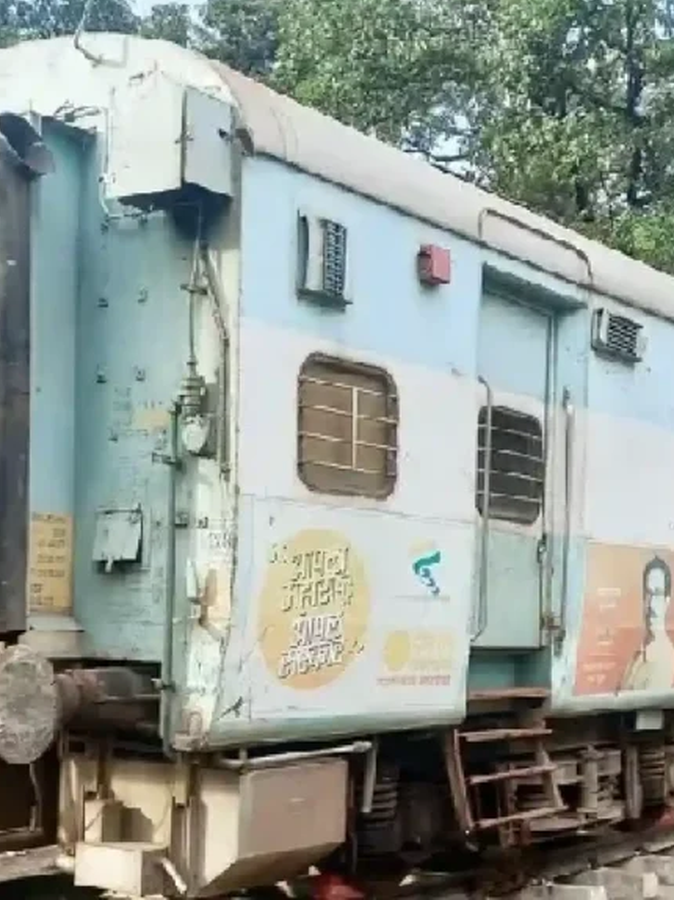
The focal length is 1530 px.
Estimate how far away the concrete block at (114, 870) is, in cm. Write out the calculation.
Edge pixels: (73, 870), (163, 871)
Actual size ≈ 30.5 cm
Apparent size = √((163 - 73)² + (871 - 870)²) = 90 px
Distance = focal length · actual size / apparent size = 1530 · 30.5 / 90 = 518.5 cm
